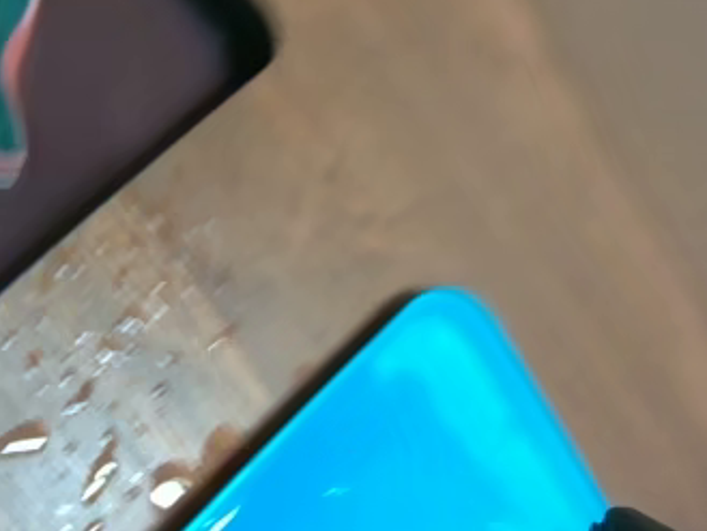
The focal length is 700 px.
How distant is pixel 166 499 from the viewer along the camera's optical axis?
1.029ft

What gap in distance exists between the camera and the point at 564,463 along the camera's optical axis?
469mm

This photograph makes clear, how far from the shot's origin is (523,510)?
45.2 centimetres

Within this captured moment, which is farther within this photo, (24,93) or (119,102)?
(119,102)

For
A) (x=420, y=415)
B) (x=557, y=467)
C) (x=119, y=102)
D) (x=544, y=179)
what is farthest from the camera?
(x=544, y=179)

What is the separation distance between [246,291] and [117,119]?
108mm

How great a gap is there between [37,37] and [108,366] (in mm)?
160

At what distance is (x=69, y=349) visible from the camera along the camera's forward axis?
30.0 cm

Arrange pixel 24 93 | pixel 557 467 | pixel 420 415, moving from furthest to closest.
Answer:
pixel 557 467, pixel 420 415, pixel 24 93

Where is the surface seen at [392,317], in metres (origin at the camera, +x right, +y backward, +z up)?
(0.021, -0.421, -0.031)

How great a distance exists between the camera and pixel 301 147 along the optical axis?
0.406 metres

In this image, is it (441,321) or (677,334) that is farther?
(677,334)

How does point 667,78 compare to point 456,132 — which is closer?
point 456,132

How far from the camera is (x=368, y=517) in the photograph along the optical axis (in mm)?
379

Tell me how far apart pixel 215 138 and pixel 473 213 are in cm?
19.3

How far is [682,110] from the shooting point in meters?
0.565

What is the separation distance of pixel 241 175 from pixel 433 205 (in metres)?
0.140

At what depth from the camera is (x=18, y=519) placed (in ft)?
0.893

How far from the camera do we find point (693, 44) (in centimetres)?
53.5

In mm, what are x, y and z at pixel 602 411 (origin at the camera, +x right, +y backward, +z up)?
(176, -525, -105)

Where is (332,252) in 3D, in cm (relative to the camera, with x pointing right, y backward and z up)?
(-1.4, -40.4, 0.7)

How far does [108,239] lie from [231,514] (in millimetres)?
145

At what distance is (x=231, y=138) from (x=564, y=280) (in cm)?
27.6
